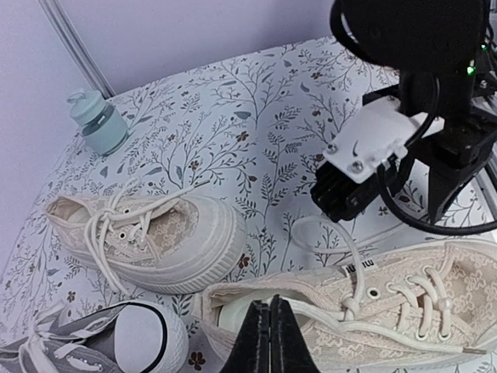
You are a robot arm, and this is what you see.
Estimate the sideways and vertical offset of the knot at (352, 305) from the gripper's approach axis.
right by 4.6cm / down by 4.6cm
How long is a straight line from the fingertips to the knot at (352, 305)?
7.4cm
